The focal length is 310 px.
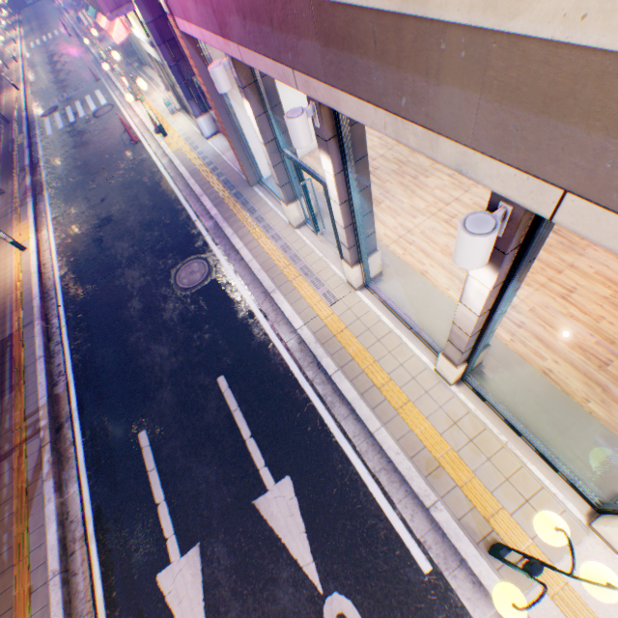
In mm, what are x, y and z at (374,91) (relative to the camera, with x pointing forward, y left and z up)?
(2904, -613, 2047)

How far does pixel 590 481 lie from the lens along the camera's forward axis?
462 cm

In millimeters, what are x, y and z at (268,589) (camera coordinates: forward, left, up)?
(5059, 656, -4592)

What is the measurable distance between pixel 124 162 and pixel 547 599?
1890 cm

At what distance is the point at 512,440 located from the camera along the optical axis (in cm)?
511

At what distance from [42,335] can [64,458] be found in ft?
13.5

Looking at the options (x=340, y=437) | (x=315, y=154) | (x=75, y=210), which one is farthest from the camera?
(x=75, y=210)

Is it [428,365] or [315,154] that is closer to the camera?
[428,365]

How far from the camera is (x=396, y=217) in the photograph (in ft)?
27.0

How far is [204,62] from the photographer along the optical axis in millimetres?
7598

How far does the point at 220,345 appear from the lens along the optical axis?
306 inches

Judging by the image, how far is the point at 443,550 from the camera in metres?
4.77

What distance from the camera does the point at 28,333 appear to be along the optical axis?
9.48m

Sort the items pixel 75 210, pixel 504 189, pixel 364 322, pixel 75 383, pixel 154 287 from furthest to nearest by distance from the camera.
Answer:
pixel 75 210, pixel 154 287, pixel 75 383, pixel 364 322, pixel 504 189

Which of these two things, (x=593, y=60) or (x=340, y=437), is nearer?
(x=593, y=60)

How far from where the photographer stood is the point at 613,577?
8.75ft

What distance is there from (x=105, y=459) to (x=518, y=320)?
9.29m

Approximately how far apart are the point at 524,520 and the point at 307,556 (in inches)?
135

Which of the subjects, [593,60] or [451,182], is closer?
[593,60]

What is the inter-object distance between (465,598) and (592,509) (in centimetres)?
223

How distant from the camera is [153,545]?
582cm

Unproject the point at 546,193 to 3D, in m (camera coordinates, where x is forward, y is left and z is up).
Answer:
(2.08, -1.60, 0.78)

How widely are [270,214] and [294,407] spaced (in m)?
5.91
